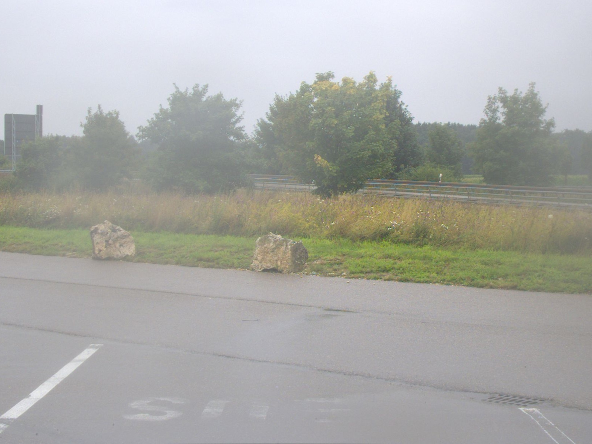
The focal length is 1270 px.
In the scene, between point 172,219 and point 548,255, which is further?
point 172,219

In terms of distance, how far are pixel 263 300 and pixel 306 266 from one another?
3892 millimetres

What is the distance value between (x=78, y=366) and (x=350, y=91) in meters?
45.2

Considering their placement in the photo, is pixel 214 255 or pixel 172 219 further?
pixel 172 219

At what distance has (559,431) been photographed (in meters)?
8.27

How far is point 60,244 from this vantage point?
26.1 meters

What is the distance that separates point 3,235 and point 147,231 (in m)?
3.48

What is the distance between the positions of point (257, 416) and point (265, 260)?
38.2 ft

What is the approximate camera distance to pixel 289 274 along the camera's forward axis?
789 inches

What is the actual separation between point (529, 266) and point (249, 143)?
60352mm

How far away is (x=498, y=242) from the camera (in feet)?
69.1

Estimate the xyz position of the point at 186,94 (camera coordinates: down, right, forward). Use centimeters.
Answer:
(-778, -676, 7798)

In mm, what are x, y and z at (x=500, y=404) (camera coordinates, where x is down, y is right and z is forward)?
(1346, 1517, 9426)

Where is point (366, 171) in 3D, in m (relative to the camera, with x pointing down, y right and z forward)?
(-2.19, 3.11, 55.66)

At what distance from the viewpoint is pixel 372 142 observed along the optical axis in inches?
2160

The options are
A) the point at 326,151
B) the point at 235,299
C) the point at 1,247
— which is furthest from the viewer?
the point at 326,151

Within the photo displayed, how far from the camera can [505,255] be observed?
19979 millimetres

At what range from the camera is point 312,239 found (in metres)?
23.5

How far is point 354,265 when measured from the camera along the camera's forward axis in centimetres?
2036

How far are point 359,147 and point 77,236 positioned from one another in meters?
29.4

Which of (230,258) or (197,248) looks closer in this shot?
(230,258)

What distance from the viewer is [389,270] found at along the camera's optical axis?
64.2 ft

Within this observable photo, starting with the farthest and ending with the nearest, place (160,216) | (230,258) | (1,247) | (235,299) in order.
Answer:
1. (160,216)
2. (1,247)
3. (230,258)
4. (235,299)
